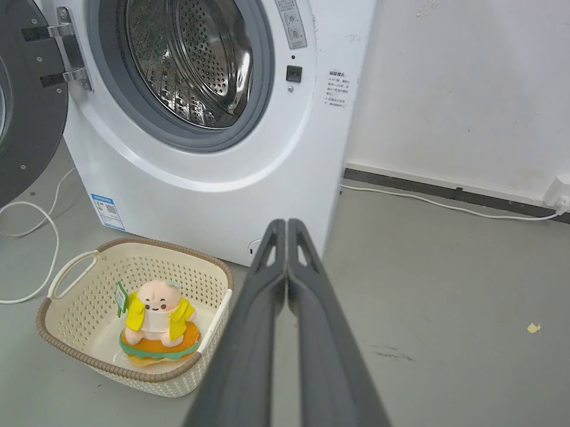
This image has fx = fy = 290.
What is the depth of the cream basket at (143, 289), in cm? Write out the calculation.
Actual size ≈ 25.8 cm
Endpoints: (108, 377), (162, 242)
Size in the image = √((162 - 108)² + (377 - 242)²) = 145 px
Distance from the camera = focal length · actual size / size in the image = 290 · 25.8 / 145 = 51.6 cm
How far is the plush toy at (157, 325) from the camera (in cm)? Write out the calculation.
Actual size ≈ 14.4 cm
Endpoints: (149, 281), (164, 359)
Size in the image = √((164 - 149)² + (359 - 281)²) = 79 px
Distance from the camera = focal length · actual size / size in the image = 290 · 14.4 / 79 = 52.9 cm
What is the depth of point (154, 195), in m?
0.650
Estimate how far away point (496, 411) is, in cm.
51.1
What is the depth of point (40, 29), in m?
0.455
